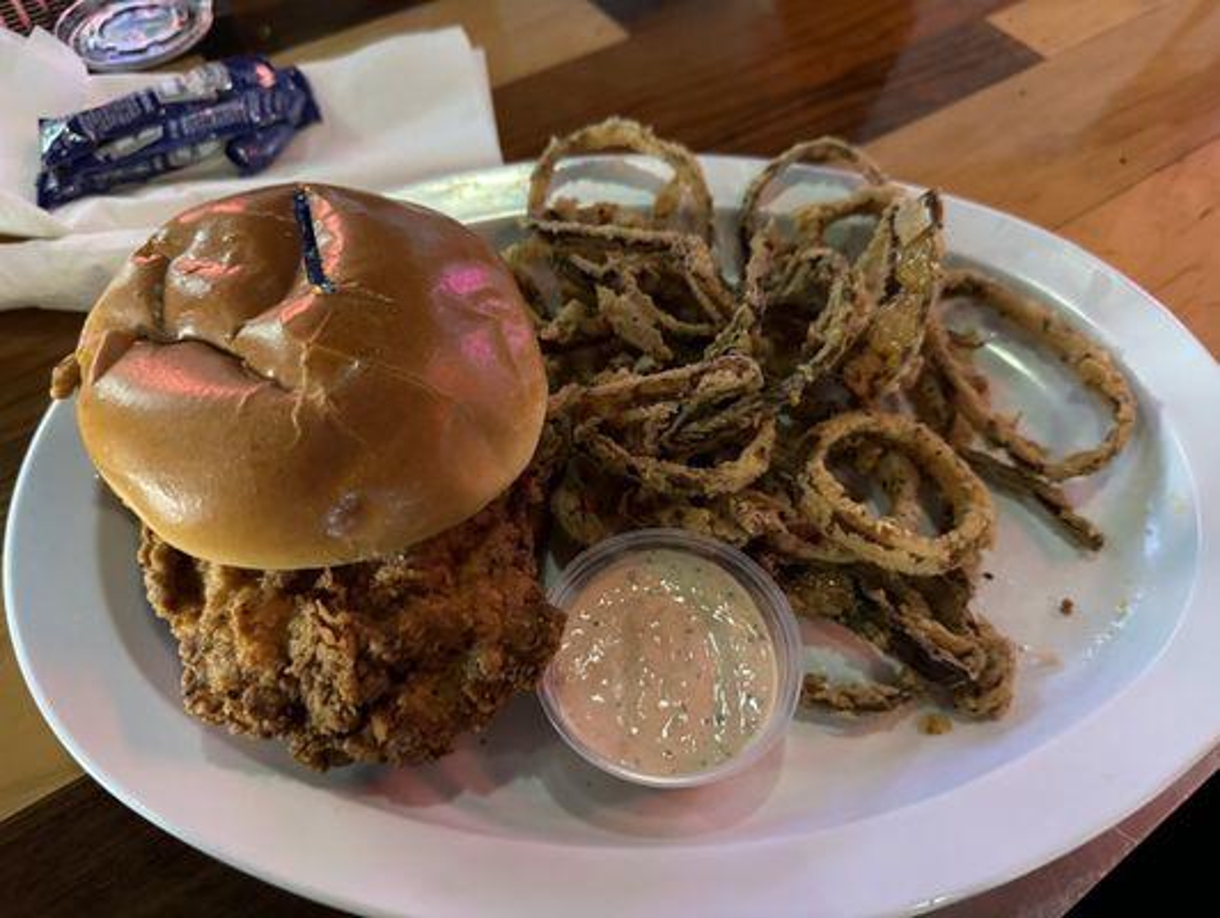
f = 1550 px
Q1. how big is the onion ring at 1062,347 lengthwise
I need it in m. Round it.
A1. 0.07 meters.

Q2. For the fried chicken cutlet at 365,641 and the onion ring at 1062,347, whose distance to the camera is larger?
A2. The onion ring.

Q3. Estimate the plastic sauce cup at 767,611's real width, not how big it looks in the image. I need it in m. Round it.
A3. 0.07 meters.

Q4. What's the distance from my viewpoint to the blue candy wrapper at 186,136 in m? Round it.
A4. 0.52 meters.

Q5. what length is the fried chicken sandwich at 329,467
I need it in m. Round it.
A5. 0.14 meters.

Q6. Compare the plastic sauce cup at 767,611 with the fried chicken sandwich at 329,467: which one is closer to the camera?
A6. The fried chicken sandwich.

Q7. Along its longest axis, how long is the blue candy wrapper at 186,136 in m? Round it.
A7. 0.10 meters.

